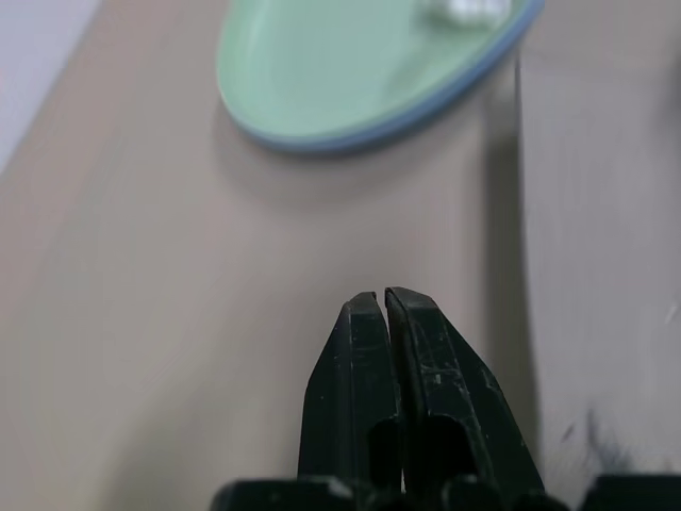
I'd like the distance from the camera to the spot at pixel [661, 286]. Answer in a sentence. The spot at pixel [661, 286] sits about 0.127m away.
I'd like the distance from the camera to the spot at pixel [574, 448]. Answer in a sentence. The spot at pixel [574, 448] sits about 0.117m away.
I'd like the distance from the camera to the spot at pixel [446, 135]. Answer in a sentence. The spot at pixel [446, 135] sits about 0.183m away.
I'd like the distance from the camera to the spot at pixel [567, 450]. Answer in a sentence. The spot at pixel [567, 450] sits about 0.117m away.
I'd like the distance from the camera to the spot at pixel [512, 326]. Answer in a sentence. The spot at pixel [512, 326] sits about 0.143m away.
